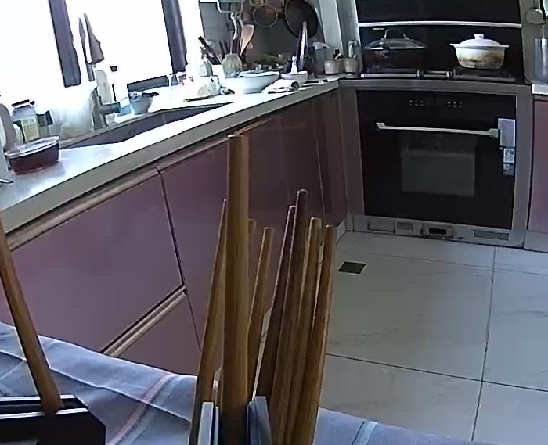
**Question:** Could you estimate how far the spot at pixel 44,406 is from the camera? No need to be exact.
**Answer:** Roughly 0.12 meters.

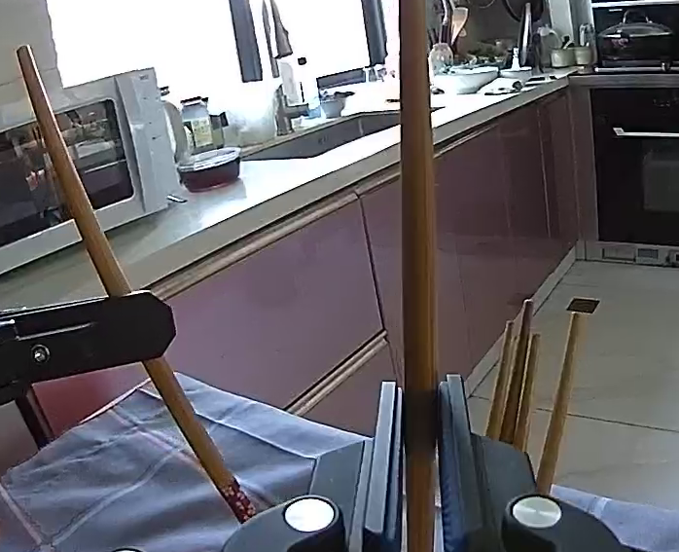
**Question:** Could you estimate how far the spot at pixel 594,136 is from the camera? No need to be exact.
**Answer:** Roughly 2.12 meters.

